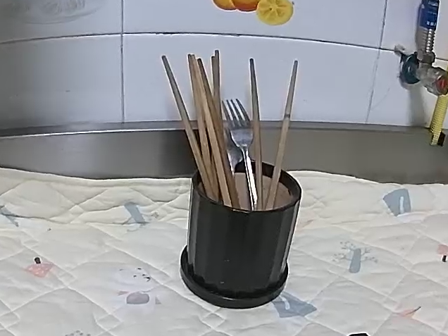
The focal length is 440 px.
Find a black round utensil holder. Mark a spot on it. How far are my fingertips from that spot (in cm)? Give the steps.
Where the fingertips would meet: pixel (166, 329), depth ≈ 13.1 cm
Black round utensil holder: pixel (234, 256), depth ≈ 38.5 cm
Forward = object depth - fingertip depth = 38.5 - 13.1 = 25.4 cm
Right of the fingertips ≈ 6.1 cm
Down from the fingertips ≈ 0.1 cm
Straight-line distance = √(forward² + right² + down²) = √(25.4² + 6.1² + 0.1²) = 26.1 cm
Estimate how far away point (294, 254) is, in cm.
48.2
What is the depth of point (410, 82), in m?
0.51
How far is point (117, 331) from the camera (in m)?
0.39
